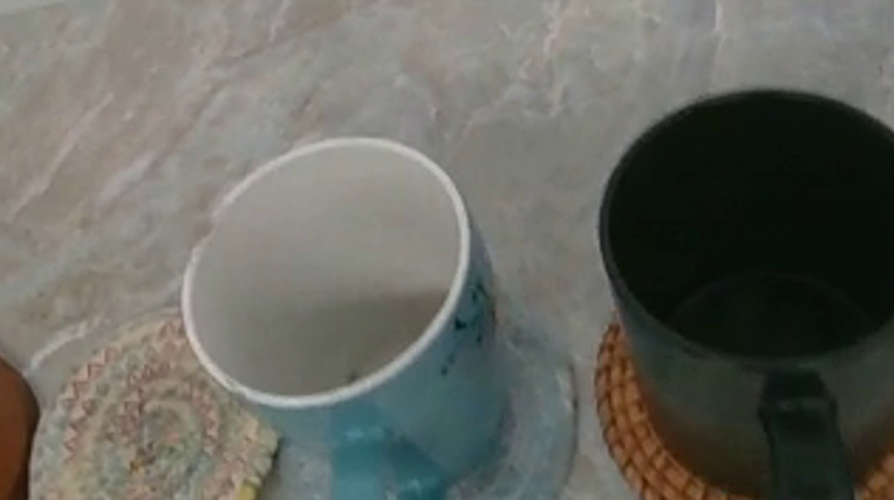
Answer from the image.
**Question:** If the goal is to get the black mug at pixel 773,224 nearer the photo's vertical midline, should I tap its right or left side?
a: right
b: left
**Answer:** a: right

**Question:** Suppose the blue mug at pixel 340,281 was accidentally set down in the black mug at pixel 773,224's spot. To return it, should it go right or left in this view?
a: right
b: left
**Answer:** b: left

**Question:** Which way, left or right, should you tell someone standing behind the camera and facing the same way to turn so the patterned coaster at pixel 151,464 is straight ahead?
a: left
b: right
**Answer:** a: left

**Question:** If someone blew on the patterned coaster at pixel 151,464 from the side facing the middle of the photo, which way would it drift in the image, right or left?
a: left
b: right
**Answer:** a: left

